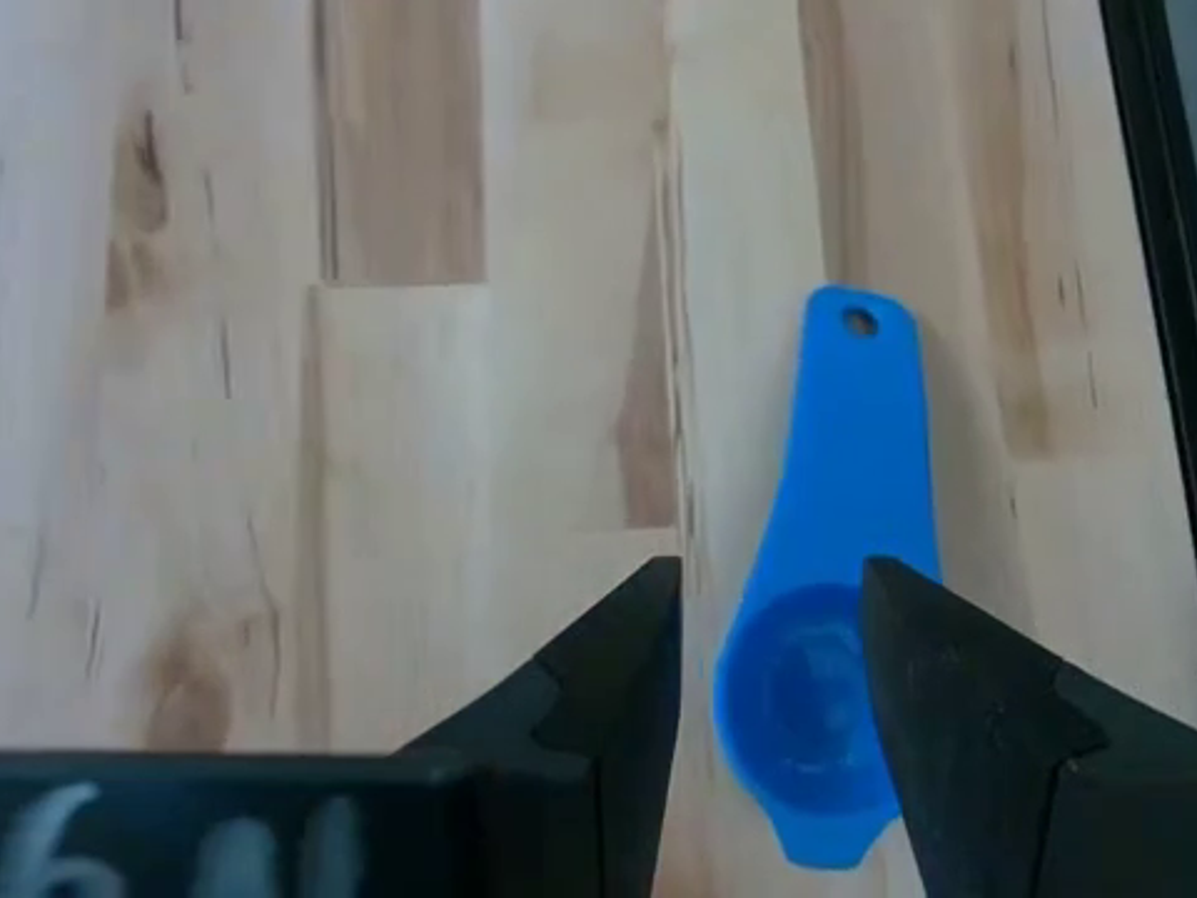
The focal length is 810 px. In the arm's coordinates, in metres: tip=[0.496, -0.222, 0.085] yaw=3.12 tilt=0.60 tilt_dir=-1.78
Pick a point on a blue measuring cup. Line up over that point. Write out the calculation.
Blue measuring cup: pixel (794, 722)
Spot straight below the gripper: (719, 616)
Error right in the picture ≈ 0.019 m
Error up in the picture ≈ -0.024 m
Picture right, in the arm's axes = (cos(yaw), sin(yaw)) = (cos(3.12), sin(3.12)) = (-1.000, 0.022)
Picture up, in the arm's axes = (-sin(yaw), cos(yaw)) = (-0.022, -1.000)
Move = error right × picture right + error up × picture up = 0.019 × (-1.000, 0.022) + (-0.024) × (-0.022, -1.000) = (-0.018, 0.024) m
New position = tip + move = (0.496, -0.222) + (-0.018, 0.024) = (0.478, -0.198) m
Distance to move = √((-0.018)² + 0.024²) = 0.030 m
Lined up before moving (within 0.02 m)? 0.030 ≥ 0.02, so no
